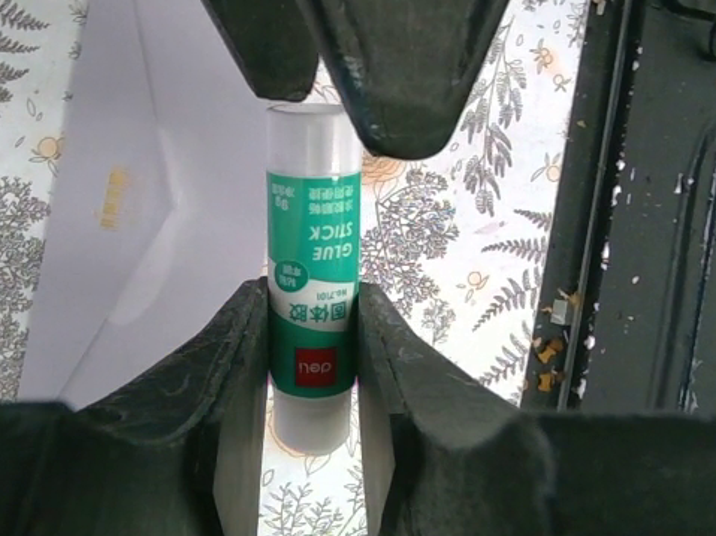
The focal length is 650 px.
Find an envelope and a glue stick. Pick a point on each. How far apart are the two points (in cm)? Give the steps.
Envelope: pixel (154, 250), depth ≈ 32.7 cm
Glue stick: pixel (313, 142), depth ≈ 11.9 cm
Offset across the image ≈ 8.9 cm
Depth offset = 32.7 − 11.9 = 20.8 cm
Distance = √(offset across the image² + depth offset²) = √(8.9² + 20.8²) = 22.6 cm
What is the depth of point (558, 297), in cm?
36.4
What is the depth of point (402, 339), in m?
0.106
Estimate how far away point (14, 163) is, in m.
0.321
